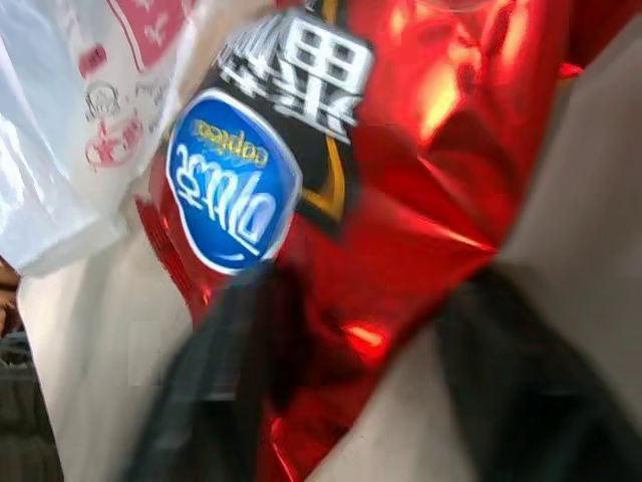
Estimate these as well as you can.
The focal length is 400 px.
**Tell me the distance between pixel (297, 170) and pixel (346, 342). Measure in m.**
0.041 m

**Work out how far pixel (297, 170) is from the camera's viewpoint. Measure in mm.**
94 mm

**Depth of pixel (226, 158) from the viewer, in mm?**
108 mm

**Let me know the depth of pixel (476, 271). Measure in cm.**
7.7 cm

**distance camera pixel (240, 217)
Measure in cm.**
10.8 cm

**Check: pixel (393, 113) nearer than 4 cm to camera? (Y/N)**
N

